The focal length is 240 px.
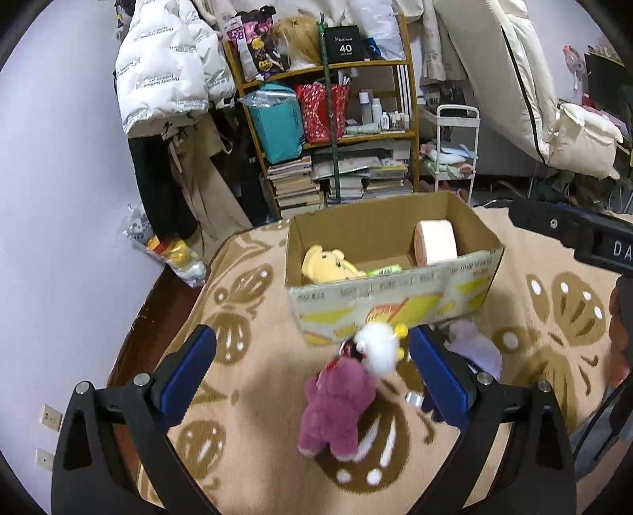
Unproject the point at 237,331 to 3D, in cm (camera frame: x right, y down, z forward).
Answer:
(-11.8, 11.4, 35.6)

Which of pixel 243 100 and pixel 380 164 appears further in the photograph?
pixel 380 164

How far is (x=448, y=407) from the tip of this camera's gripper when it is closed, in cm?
8.4

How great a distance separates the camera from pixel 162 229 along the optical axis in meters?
0.847

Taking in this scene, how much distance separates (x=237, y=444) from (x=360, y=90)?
1329 mm

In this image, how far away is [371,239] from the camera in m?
0.366

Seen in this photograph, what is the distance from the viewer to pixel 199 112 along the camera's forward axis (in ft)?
1.989

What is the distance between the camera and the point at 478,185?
4.062ft

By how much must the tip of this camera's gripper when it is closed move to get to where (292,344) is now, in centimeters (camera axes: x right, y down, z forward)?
(-2.7, 8.0, 18.2)

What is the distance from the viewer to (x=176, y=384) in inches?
2.56

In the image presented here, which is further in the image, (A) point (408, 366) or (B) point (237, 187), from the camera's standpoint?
(B) point (237, 187)

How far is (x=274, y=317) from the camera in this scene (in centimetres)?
35.5

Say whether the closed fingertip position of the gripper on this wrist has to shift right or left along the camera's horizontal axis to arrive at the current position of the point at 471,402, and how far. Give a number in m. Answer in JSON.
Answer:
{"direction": "right", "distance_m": 0.050}

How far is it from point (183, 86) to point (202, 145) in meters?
0.360

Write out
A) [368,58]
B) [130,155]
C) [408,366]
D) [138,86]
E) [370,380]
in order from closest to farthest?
1. [370,380]
2. [408,366]
3. [138,86]
4. [368,58]
5. [130,155]

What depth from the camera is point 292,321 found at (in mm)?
341

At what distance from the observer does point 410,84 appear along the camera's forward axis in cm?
73.2

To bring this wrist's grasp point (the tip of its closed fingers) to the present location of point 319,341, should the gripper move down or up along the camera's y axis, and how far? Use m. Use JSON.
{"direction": "down", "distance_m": 0.068}

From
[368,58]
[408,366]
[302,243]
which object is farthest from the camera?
[368,58]

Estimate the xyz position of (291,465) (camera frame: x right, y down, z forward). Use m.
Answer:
(-0.024, 0.225, 0.194)

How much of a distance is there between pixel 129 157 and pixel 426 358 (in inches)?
49.39

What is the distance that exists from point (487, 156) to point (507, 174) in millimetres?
233

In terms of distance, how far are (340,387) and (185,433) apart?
23.1 centimetres

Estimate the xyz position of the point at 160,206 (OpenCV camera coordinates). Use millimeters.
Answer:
(-587, -198, 792)

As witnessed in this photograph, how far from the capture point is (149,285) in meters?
1.004

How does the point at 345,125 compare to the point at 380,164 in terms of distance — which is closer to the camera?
the point at 345,125

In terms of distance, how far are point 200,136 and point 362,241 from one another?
847 millimetres
